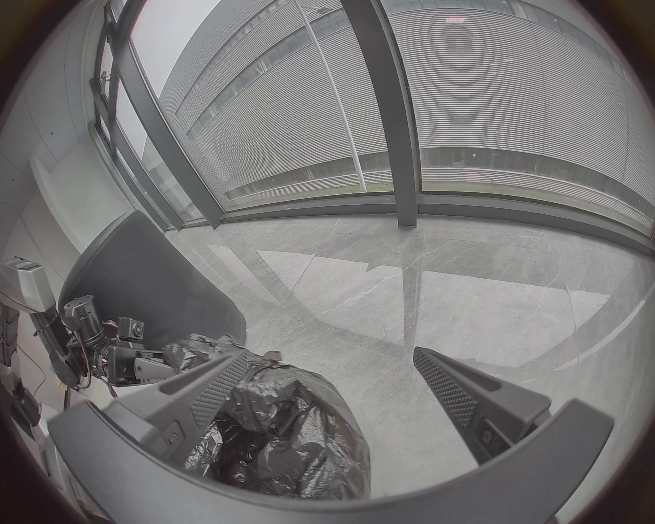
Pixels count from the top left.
What is the depth separation between the surface at <321, 301> and the surface at <298, 132>, the farther of the two?
A) 4.8 in
B) 2.6 in
C) 1.5 in

A) 4.8 in

Is the surface at <440, 360> further away from the camera than the surface at <193, 381>?
A) No
B) Yes

B) Yes

The surface at <207, 125> or the surface at <448, 295>, which one's closer?
A) the surface at <448, 295>
B) the surface at <207, 125>

A) the surface at <448, 295>

Now find how far the surface at <207, 125> is from the surface at <279, 206>.
A) 9.7 in
B) 15.8 in
C) 5.9 in
D) 25.7 in

D) 25.7 in

Guess how far the surface at <279, 206> is from the lens.
A) 38.1 in
B) 66.2 in
C) 21.9 in

A) 38.1 in

